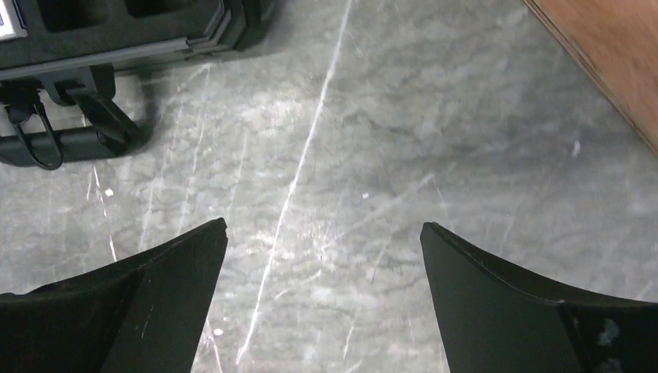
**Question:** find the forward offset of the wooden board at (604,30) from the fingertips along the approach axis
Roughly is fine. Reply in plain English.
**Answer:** 9 centimeters more.

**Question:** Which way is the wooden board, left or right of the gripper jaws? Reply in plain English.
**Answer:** Pretty sure it's right.

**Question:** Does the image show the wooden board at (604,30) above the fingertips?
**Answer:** Yes.

